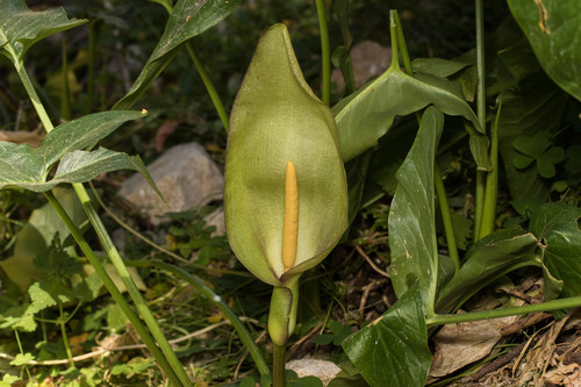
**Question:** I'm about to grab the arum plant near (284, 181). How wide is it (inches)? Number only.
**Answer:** 2.6

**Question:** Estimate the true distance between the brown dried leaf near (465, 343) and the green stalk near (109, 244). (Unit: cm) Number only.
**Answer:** 23.5

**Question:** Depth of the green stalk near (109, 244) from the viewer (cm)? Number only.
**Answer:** 56.1

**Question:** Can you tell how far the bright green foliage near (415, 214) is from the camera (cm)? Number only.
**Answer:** 55.1

